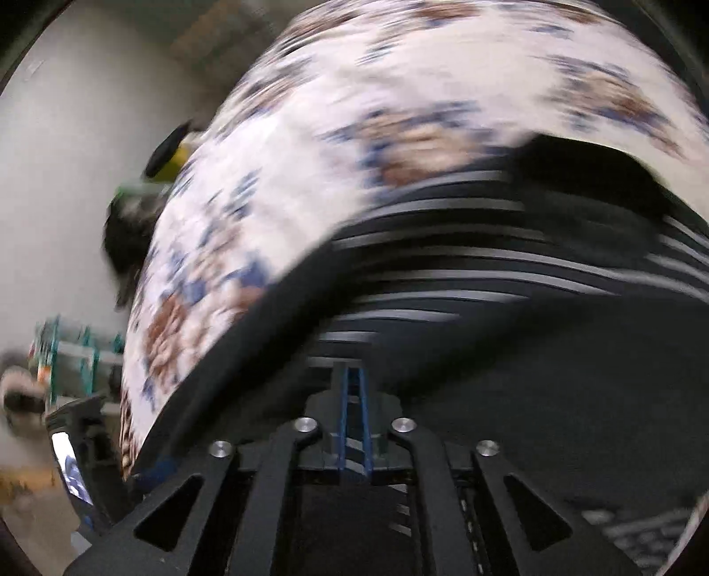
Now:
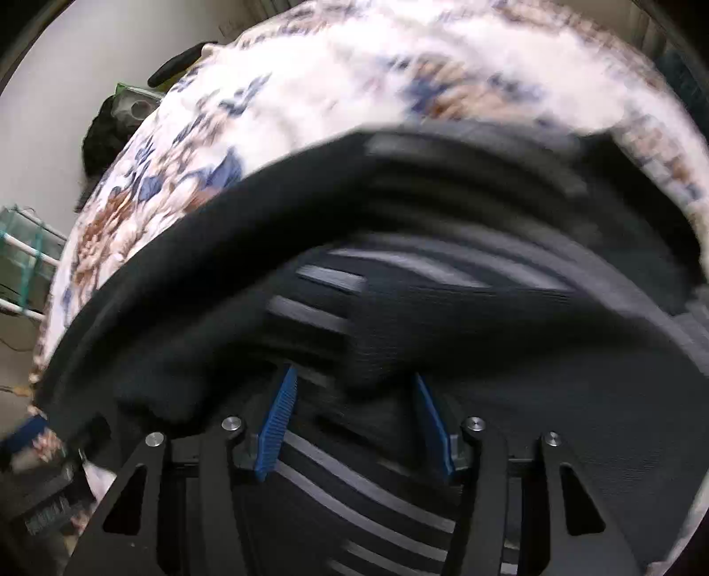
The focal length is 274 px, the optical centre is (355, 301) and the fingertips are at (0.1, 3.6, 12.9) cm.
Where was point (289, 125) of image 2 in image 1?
[290, 220]
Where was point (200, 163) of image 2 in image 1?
[233, 266]
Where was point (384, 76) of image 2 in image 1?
[343, 149]
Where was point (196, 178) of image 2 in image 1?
[235, 279]
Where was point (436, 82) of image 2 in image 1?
[385, 139]
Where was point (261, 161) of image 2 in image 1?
[282, 259]
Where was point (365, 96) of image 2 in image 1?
[334, 177]
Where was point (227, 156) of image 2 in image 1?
[254, 258]
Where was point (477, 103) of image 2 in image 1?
[422, 147]
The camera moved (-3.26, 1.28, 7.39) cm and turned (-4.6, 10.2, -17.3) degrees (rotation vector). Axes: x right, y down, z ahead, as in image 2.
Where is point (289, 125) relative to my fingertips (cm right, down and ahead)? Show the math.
Same point in image 1: (290, 220)
Lens distortion: too large to triangulate
Depth: about 19.0 cm
Right of the camera: about -5.6 cm
Down from the camera: about -14.8 cm
Offset = (right, down, depth) - fingertips = (-5.6, -14.8, 19.0) - (0.1, 3.6, 12.9) = (-5.7, -18.4, 6.1) cm
Between the fingers? no
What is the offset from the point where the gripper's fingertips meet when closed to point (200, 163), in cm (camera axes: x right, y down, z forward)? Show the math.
Same point in image 1: (233, 266)
Lens distortion: too large to triangulate
Depth: about 20.3 cm
Right of the camera: about -14.5 cm
Down from the camera: about -12.9 cm
Offset = (right, down, depth) - fingertips = (-14.5, -12.9, 20.3) - (0.1, 3.6, 12.9) = (-14.6, -16.5, 7.4) cm
Between the fingers? no
